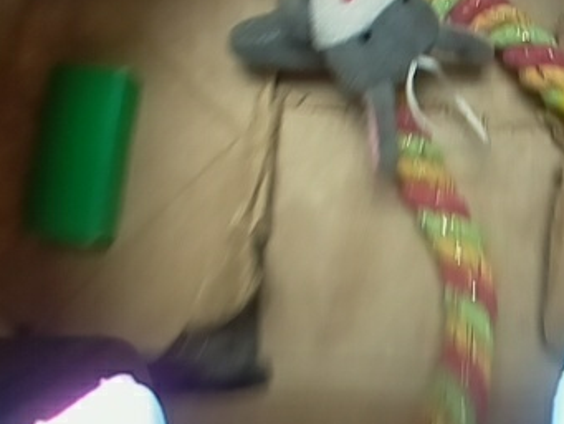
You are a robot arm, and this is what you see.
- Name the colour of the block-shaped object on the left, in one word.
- Green
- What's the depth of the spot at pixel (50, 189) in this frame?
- Approximately 0.204 meters
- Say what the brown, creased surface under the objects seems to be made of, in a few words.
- Brown cardboard
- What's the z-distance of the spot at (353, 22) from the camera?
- Approximately 0.157 meters
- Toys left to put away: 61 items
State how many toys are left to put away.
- There are 61 items left to put away.
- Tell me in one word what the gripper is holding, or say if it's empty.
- Nothing
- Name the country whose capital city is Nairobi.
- Kenya
